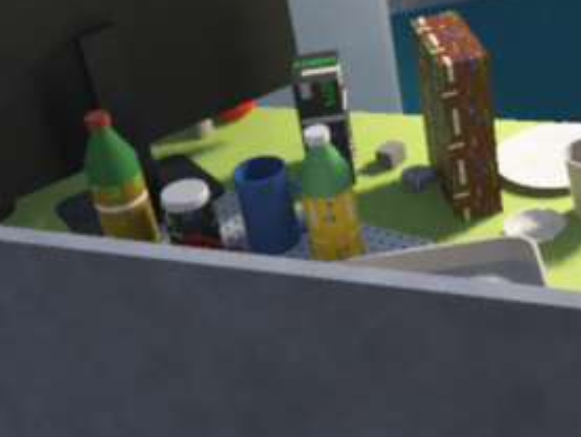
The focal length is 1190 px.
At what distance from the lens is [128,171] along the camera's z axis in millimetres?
1558

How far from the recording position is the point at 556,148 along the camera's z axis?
169.0 cm

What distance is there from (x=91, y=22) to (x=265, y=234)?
37.3cm

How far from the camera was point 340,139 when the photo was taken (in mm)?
1674

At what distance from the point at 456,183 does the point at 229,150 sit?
453 millimetres

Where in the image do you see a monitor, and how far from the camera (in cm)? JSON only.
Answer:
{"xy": [70, 32], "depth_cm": 161.9}

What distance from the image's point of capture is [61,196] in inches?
72.47

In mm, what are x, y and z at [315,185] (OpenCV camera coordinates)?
(31, -40, 1460)

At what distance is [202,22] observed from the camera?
171.2 cm

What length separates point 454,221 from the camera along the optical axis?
62.36 inches

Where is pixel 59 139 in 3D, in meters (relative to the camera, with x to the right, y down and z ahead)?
(-0.318, -0.109, 1.670)

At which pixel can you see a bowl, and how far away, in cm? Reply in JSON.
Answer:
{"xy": [535, 223], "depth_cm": 153.7}

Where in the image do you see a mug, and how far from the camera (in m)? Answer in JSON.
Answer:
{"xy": [267, 204], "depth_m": 1.548}

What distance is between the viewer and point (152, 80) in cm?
170.8

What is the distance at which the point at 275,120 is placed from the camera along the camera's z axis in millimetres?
1930
